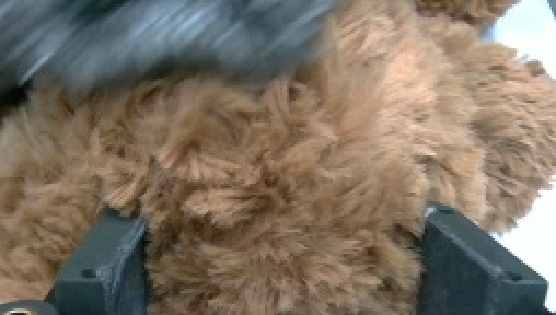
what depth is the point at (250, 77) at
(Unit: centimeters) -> 10.1cm.
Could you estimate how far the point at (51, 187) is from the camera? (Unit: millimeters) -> Looks like 88mm.
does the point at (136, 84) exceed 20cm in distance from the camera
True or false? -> False
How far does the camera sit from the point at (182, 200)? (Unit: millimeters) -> Roughly 97mm.
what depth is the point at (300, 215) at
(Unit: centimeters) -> About 9.9cm from the camera.
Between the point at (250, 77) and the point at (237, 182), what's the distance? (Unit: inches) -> Roughly 0.9in in a straight line.
